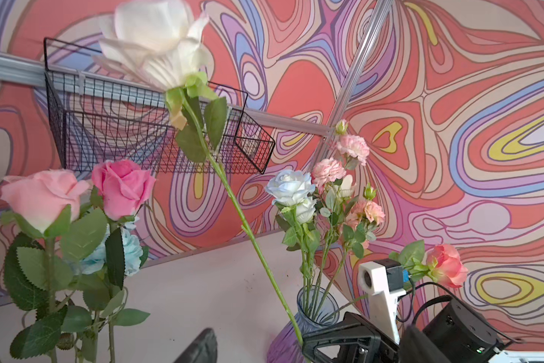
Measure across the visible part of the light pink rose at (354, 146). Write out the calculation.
True size ≈ 7.2 cm
Edges: (338, 138), (368, 154)
Size in pixels = √((368 - 338)² + (154 - 138)²) = 34 px
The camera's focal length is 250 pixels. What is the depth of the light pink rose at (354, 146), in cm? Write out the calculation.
Distance from the camera = focal length · true size / size in pixels = 250 · 7.2 / 34 = 52.9 cm
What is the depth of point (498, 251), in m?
0.668
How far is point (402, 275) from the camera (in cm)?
31.1
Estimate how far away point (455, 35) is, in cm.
69.1
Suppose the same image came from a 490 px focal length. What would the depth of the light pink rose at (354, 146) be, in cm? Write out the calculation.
Distance from the camera = focal length · true size / size in pixels = 490 · 7.2 / 34 = 103.8 cm
